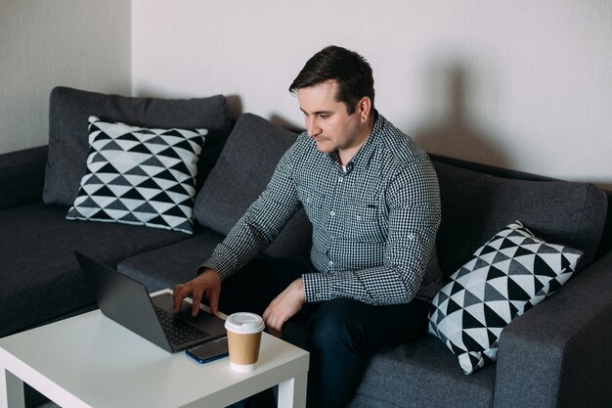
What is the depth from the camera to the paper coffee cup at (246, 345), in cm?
175.2
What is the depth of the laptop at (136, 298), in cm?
190.2
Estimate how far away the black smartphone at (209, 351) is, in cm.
182.5
